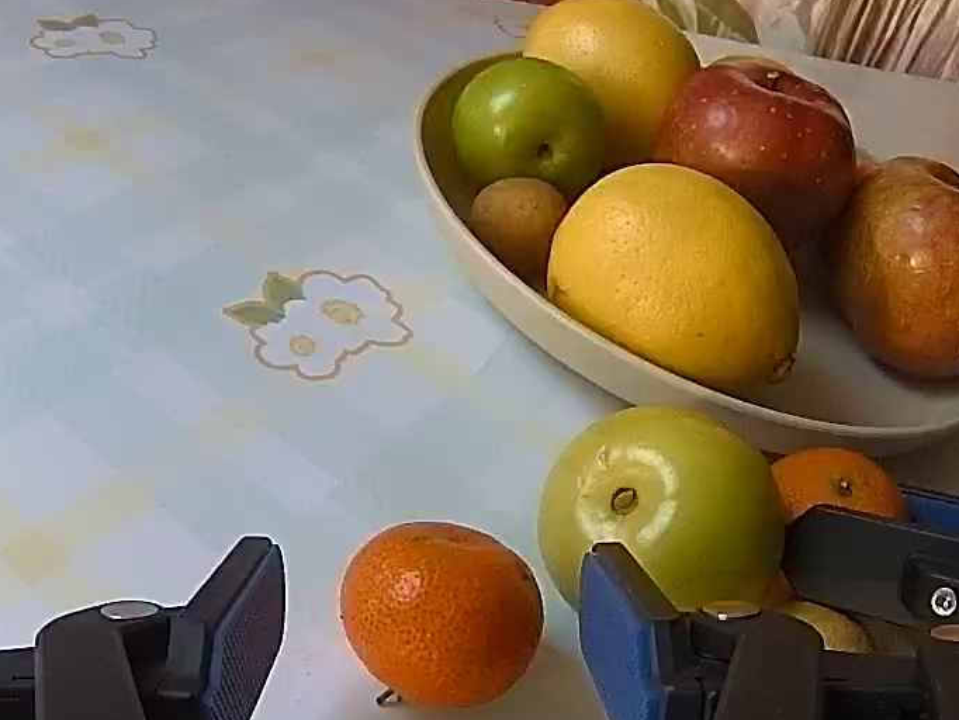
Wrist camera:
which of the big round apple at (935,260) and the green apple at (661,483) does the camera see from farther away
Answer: big round apple
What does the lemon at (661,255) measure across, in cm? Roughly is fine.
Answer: 6
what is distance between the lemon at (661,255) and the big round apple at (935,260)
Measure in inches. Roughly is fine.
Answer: 4
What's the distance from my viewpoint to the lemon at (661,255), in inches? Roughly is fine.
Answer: 9
